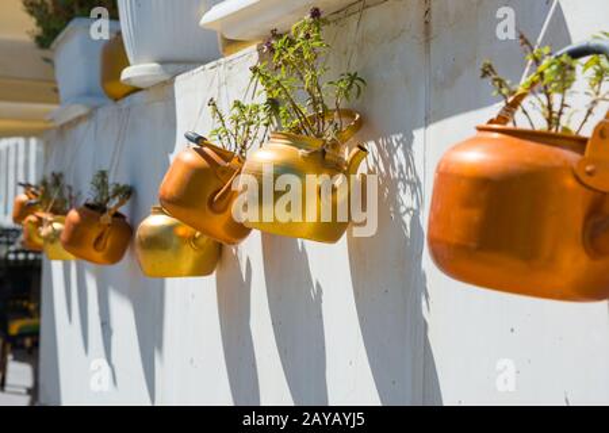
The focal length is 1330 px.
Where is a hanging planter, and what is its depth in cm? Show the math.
Position in the image: (303, 138)
Edges: (303, 236), (314, 8)
Apparent size = √((314 − 303)² + (236 − 8)²) = 228 px
Physical size ≈ 37.9 cm
Depth = focal length × physical size / apparent size = 1330 × 37.9 / 228 = 221.1 cm
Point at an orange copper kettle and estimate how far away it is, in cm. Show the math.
Position in the image: (205, 190)
Edges: (186, 134), (222, 242)
Apparent size = √((222 − 186)² + (242 − 134)²) = 114 px
Physical size ≈ 20.8 cm
Depth = focal length × physical size / apparent size = 1330 × 20.8 / 114 = 242.7 cm
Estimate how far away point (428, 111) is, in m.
2.15
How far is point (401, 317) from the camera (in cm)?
220.3
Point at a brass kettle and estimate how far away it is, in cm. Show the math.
Position in the image: (302, 168)
Edges: (265, 230), (359, 115)
Apparent size = √((359 − 265)² + (230 − 115)²) = 149 px
Physical size ≈ 23.9 cm
Depth = focal length × physical size / apparent size = 1330 × 23.9 / 149 = 213.3 cm
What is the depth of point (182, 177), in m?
2.43
